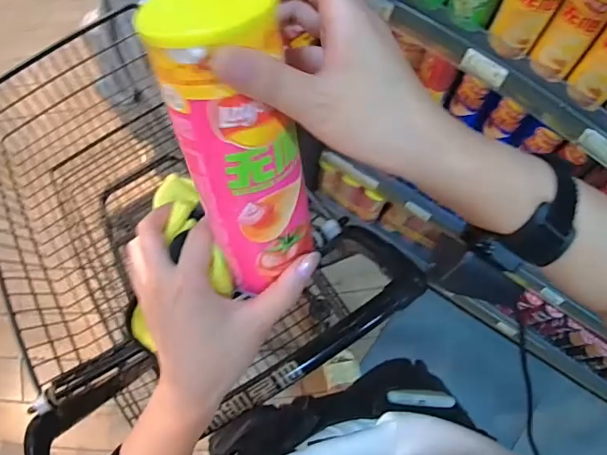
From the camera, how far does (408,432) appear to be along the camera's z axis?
374 mm

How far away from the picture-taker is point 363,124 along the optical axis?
22.1cm

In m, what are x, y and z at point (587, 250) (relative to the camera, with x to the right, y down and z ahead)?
(0.172, 0.019, 0.264)

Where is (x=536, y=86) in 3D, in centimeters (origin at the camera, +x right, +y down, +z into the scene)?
(33.8, -19.0, 62.9)

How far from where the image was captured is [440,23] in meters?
0.633

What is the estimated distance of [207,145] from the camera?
244 mm

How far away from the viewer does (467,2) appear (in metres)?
0.593

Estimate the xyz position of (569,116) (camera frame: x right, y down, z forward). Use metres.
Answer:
(0.386, -0.147, 0.624)

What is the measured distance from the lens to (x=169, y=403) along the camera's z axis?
1.031ft

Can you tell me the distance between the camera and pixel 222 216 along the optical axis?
289mm

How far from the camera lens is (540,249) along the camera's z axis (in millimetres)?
264

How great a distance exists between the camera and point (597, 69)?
0.541 metres
